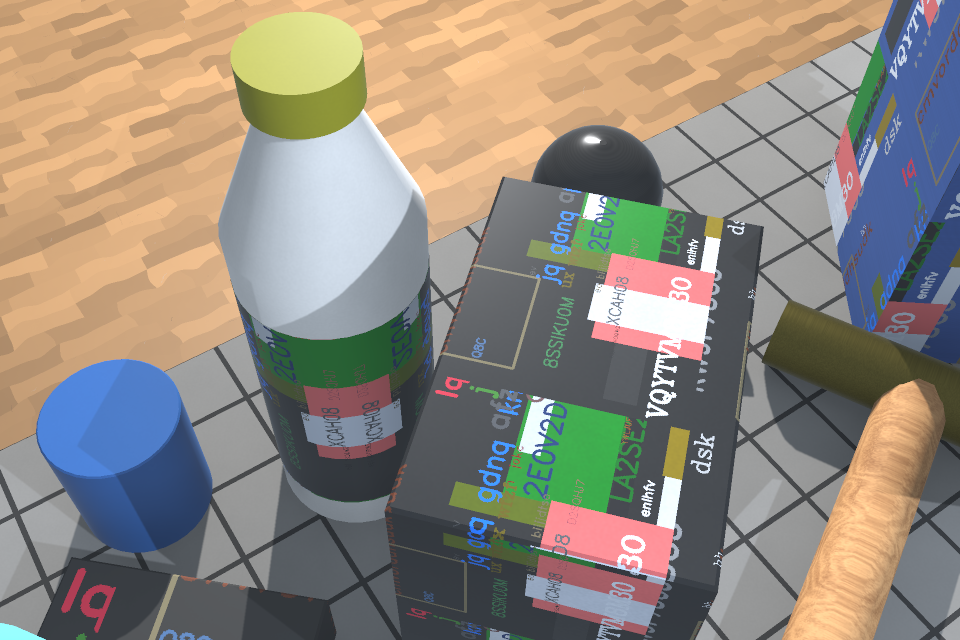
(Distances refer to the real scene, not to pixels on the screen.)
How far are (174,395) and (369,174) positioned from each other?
0.12 meters

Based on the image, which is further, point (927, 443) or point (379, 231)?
point (927, 443)

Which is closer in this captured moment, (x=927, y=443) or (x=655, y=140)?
(x=927, y=443)

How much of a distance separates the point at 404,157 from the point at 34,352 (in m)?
0.51

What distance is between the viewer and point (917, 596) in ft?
1.13

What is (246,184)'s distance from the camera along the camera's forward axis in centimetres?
25.3

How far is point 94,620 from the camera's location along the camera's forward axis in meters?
0.31

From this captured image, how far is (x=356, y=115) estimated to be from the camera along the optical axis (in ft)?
0.79

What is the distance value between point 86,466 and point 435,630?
139 mm

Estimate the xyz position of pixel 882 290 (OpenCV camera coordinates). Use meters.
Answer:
(0.149, -0.011, 0.382)

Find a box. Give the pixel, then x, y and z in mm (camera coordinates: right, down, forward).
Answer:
[578, 426], at (19, 21, 200)

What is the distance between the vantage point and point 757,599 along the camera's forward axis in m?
0.34

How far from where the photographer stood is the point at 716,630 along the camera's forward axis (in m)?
0.34

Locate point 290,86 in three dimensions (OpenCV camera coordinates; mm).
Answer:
(-42, -51, 227)

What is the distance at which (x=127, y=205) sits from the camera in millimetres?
1293

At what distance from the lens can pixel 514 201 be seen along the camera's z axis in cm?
23.7

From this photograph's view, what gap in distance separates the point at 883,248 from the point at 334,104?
0.24 m

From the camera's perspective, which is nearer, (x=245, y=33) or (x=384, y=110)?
(x=245, y=33)
